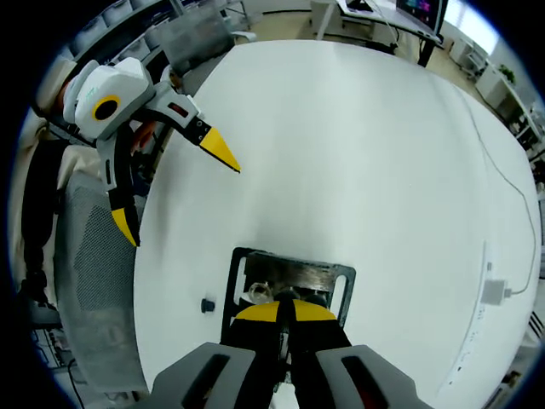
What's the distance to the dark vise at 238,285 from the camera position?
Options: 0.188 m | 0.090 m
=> 0.188 m
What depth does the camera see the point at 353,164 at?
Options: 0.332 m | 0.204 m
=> 0.204 m
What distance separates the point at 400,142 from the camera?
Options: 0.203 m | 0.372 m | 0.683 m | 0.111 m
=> 0.203 m
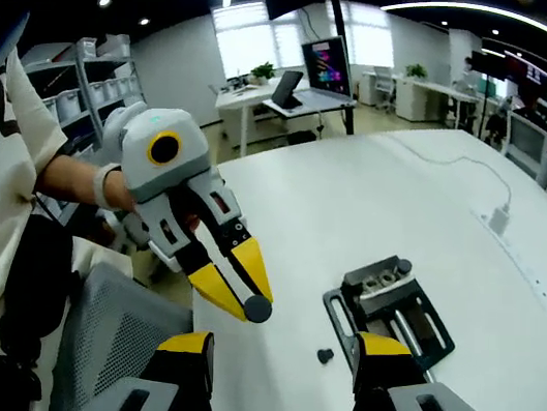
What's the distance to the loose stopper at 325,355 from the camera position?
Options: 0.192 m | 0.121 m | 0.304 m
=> 0.192 m
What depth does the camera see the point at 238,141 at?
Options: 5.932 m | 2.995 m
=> 2.995 m
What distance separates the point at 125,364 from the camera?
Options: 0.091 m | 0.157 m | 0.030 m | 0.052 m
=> 0.157 m
